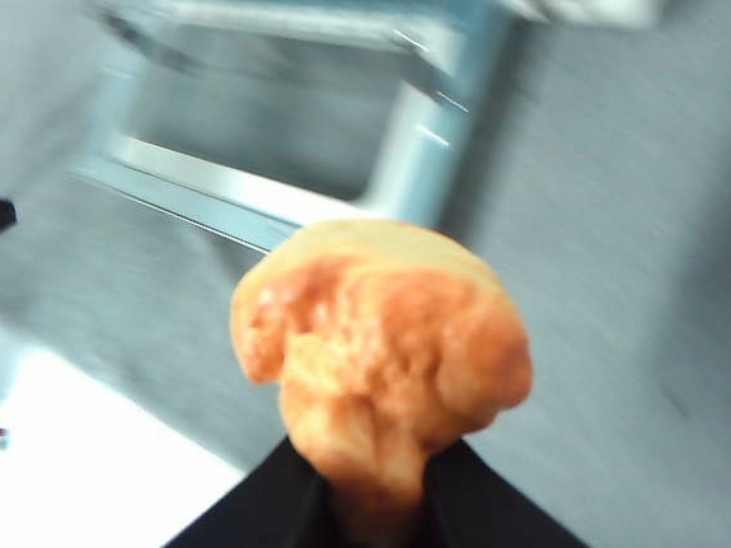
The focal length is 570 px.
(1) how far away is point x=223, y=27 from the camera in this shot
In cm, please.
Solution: around 42.9 centimeters
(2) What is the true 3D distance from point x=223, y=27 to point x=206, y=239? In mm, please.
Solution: around 163 millimeters
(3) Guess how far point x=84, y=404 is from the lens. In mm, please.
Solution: around 436 millimeters
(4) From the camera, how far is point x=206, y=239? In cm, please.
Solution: around 40.5 centimeters
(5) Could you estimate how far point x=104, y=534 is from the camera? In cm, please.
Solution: around 40.2 centimeters
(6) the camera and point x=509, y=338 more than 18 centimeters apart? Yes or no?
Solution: no
